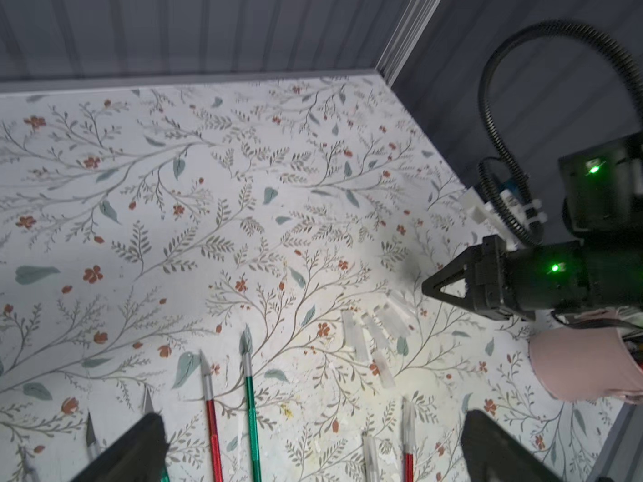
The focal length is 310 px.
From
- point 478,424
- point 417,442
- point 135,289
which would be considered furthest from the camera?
point 417,442

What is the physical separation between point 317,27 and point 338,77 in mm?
91

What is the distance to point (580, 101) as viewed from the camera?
0.493 meters

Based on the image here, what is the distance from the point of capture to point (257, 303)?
338mm

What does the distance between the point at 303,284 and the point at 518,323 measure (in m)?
0.353

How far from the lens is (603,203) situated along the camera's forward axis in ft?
0.797

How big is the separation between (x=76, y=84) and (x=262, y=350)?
0.393 metres

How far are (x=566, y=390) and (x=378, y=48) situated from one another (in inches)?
26.33

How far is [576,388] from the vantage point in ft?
1.354

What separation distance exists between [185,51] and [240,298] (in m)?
0.369

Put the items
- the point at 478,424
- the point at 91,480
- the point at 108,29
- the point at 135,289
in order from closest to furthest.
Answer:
the point at 91,480 < the point at 478,424 < the point at 135,289 < the point at 108,29

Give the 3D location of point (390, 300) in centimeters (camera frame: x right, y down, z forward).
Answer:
(9.1, 7.5, 41.0)

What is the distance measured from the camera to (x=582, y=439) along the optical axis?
1.372 feet

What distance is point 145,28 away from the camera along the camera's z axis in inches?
16.22

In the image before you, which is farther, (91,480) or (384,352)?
(384,352)

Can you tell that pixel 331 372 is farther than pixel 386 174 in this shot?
No

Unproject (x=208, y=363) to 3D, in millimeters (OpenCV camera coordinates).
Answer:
(-111, 113, 290)

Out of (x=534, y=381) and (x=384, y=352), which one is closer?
(x=384, y=352)

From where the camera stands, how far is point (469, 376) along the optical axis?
0.399 meters

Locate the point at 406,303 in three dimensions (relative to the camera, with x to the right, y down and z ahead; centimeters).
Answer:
(11.5, 8.0, 41.7)

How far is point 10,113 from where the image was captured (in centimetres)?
33.4

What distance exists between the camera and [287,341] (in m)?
0.331

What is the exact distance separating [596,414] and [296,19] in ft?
2.409
